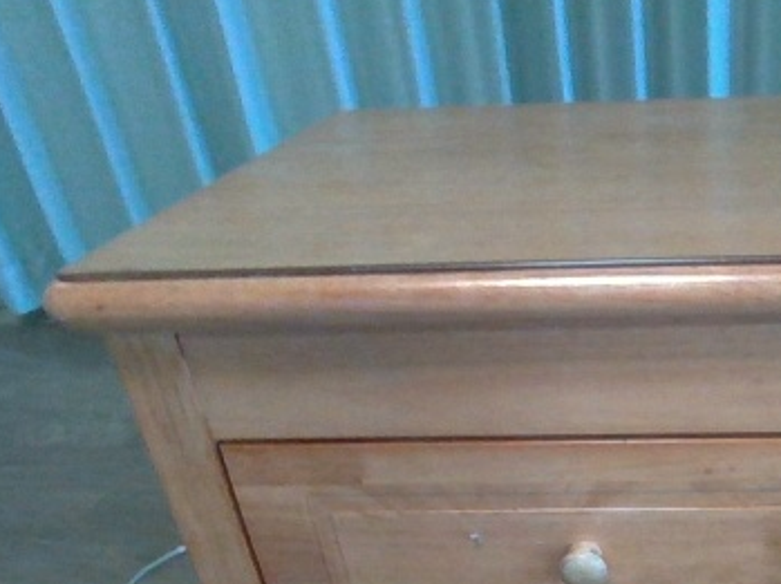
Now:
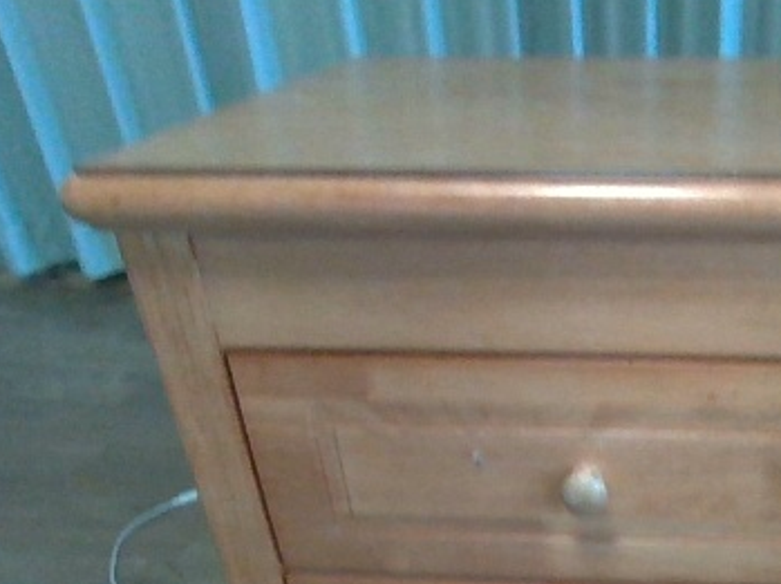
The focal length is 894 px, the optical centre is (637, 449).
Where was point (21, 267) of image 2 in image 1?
[19, 306]
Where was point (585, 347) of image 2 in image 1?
[579, 429]
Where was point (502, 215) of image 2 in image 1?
[489, 309]
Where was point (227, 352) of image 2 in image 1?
[219, 444]
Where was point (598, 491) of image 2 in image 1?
[597, 567]
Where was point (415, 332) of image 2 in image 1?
[407, 419]
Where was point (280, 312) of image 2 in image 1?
[272, 404]
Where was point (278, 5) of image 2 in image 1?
[264, 39]
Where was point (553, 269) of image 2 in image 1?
[544, 355]
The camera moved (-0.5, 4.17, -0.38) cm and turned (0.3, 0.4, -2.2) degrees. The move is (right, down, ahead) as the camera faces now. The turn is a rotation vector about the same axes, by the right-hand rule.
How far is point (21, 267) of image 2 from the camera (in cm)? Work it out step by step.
In image 1: (19, 306)
Lens distortion: too large to triangulate
Estimated depth ≈ 166.9 cm
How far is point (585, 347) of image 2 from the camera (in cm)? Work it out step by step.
In image 1: (579, 429)
Lens distortion: small
With the camera's turn undone = (579, 429) rotated by (-0.3, -0.4, 2.2) degrees = (573, 431)
Shift in y = 431 − 347 = 84 px
Pixels from centre = 431 − 449 = -18 px
Depth = (focal length × move down − pixels from centre × move ahead) ÷ shift = (894 × 4.17 − (-18) × (-0.38)) ÷ 84 = (3727.98 − 6.84) ÷ 84 = 3721.14 ÷ 84 = 44.3 cm
